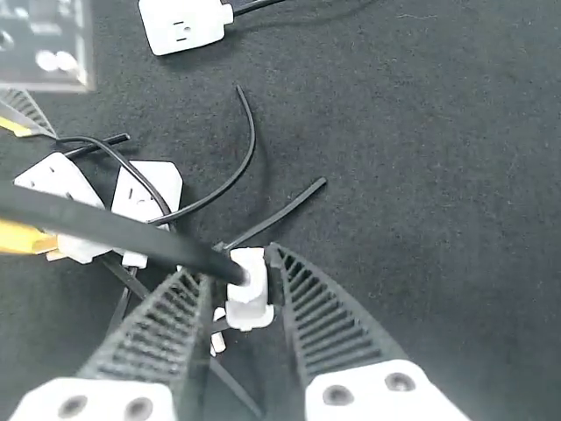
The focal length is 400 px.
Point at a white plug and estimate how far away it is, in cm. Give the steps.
Location: (178, 25)
Endpoints: (145, 27), (223, 27)
Size in the image = 223 - 145 = 78 px
True size ≈ 4.9 cm
Depth = focal length × true size / size in the image = 400 × 4.9 / 78 = 25.1 cm
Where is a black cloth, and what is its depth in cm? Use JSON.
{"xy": [422, 104], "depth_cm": 24.7}
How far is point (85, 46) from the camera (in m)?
0.100
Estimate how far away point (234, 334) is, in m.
0.199
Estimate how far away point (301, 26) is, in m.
0.274
